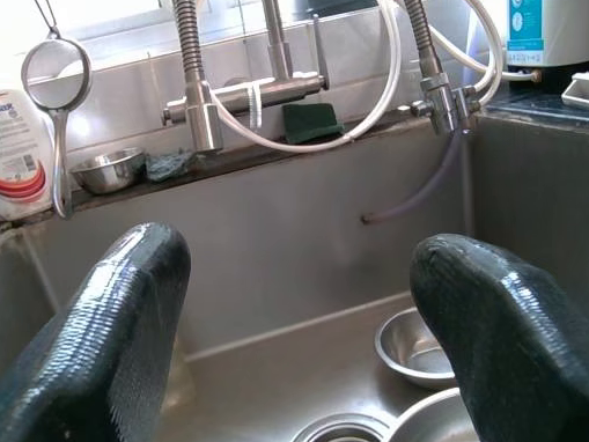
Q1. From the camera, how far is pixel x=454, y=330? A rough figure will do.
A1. 9 cm

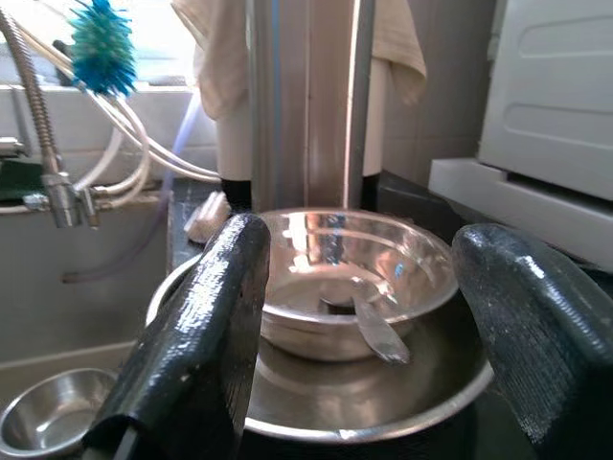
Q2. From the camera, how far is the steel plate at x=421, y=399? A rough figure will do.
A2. 18 cm

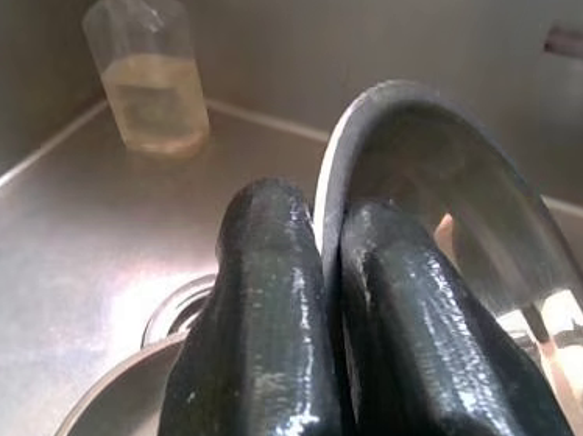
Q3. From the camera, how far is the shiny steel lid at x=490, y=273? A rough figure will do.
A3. 20 cm

